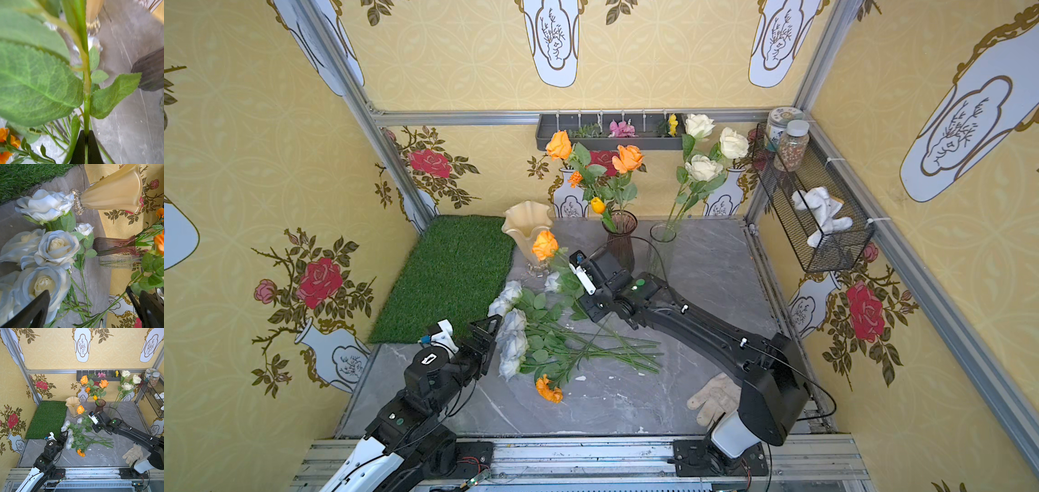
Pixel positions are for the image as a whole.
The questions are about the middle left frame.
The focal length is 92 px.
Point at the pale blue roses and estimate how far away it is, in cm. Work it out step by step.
Position in the image: (58, 246)
Endpoints: (51, 265), (65, 231)
Size in pixels = sqrt((65 - 51)**2 + (265 - 231)**2) = 37 px
Real size ~ 6.3 cm
Distance = focal length * real size / size in pixels = 92 * 6.3 / 37 = 15.7 cm
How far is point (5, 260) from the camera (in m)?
0.139
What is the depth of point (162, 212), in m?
0.358
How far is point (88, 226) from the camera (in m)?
0.334
